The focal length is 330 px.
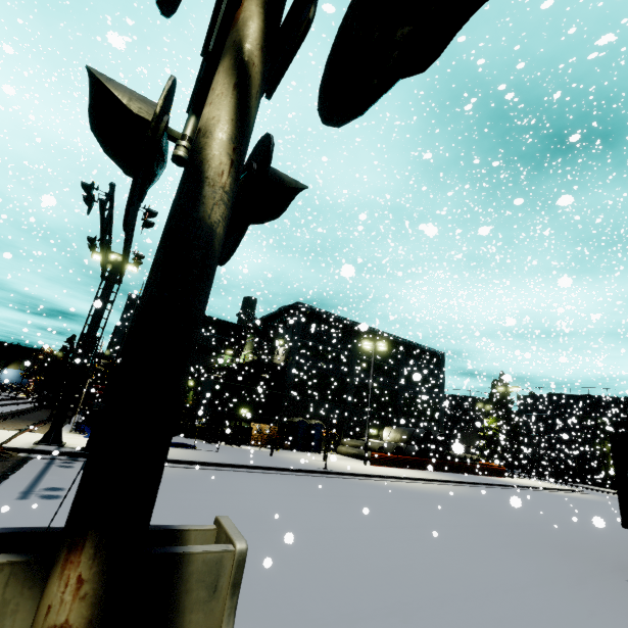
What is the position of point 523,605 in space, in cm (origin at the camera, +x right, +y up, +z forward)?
(389, -544, 612)

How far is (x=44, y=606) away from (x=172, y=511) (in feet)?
31.1

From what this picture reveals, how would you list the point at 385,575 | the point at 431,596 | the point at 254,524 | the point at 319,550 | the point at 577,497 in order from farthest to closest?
the point at 577,497 > the point at 254,524 > the point at 319,550 > the point at 385,575 > the point at 431,596

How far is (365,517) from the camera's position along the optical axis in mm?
10769

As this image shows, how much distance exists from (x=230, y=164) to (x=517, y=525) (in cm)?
1724

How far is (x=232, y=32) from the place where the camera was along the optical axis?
1.24 metres

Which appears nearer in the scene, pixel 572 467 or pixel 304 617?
pixel 304 617

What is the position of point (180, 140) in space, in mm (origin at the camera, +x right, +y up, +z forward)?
(-695, 896, 1688)

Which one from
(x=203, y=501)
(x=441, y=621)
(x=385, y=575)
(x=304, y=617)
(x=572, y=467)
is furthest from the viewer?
(x=572, y=467)

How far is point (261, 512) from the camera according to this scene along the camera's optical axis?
9.55 metres

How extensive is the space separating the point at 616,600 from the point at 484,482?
21.4 meters

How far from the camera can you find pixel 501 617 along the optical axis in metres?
5.53

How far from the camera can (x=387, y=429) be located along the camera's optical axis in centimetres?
3751

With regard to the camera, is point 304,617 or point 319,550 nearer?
point 304,617

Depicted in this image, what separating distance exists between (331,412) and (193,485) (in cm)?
2530

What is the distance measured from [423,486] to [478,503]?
3.96 metres

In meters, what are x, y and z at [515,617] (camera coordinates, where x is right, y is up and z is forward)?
(3.42, -5.19, 5.60)

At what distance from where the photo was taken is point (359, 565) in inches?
268

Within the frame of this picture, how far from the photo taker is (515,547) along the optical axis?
9.89m

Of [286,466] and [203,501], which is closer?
[203,501]

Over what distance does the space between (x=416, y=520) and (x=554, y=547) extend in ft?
14.1

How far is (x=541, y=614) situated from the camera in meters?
5.86

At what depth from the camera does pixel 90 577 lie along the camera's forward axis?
26.7 inches
